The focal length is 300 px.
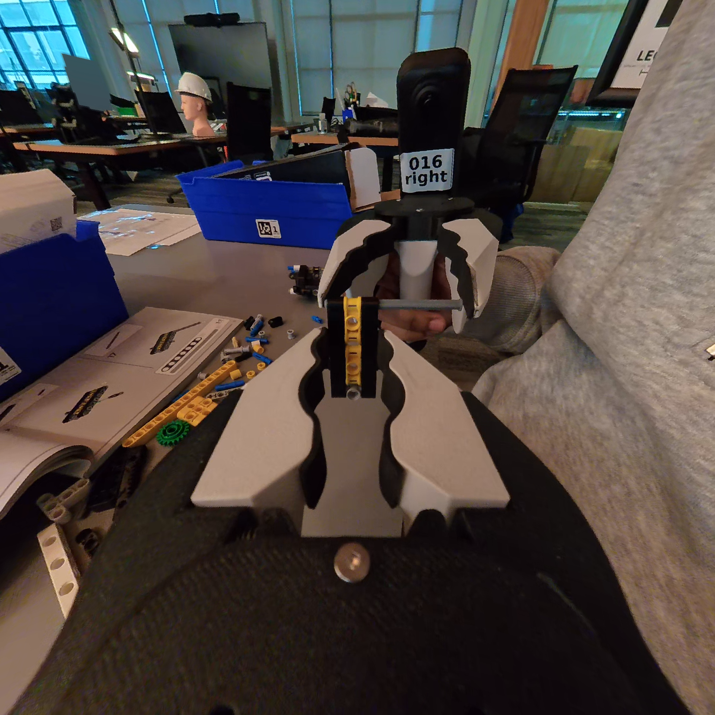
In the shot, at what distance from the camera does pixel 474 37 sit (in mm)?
3991

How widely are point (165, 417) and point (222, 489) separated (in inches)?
7.90

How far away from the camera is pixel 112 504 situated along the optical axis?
18.0 cm

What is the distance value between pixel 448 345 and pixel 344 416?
0.491 feet

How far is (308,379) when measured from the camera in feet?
0.323

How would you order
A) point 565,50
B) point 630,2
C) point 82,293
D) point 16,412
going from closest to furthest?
1. point 16,412
2. point 82,293
3. point 630,2
4. point 565,50

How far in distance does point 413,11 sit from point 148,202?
16.380 ft

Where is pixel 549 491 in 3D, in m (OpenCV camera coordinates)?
(0.042, 0.029, 0.065)

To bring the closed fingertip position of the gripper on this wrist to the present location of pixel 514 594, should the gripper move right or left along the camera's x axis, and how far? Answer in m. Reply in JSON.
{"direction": "right", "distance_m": 0.024}

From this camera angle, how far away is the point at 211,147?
8.189ft

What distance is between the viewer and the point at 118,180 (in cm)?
389.1

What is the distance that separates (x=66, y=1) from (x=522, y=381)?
8.311 m

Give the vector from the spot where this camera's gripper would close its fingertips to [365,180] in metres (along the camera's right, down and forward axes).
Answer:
(0.014, -0.274, 0.337)

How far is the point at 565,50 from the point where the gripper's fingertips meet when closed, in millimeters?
6019

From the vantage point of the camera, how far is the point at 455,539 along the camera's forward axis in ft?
0.211

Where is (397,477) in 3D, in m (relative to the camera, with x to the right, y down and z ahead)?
(0.009, 0.029, 0.072)

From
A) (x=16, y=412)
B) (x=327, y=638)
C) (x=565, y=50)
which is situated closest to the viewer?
(x=327, y=638)

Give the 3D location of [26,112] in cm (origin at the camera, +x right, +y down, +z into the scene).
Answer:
(-373.4, -276.3, 338.5)

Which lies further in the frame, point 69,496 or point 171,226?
point 171,226

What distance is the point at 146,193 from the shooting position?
3571 mm

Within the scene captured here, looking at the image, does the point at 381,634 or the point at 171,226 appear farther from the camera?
the point at 171,226

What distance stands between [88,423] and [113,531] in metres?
0.222

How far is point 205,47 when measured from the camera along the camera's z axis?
4511mm

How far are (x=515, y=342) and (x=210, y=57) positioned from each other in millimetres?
6690

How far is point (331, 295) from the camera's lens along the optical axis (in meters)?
0.148

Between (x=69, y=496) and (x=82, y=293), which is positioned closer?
(x=69, y=496)

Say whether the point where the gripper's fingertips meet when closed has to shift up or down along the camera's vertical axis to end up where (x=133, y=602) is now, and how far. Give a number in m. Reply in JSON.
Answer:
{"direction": "down", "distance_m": 0.054}
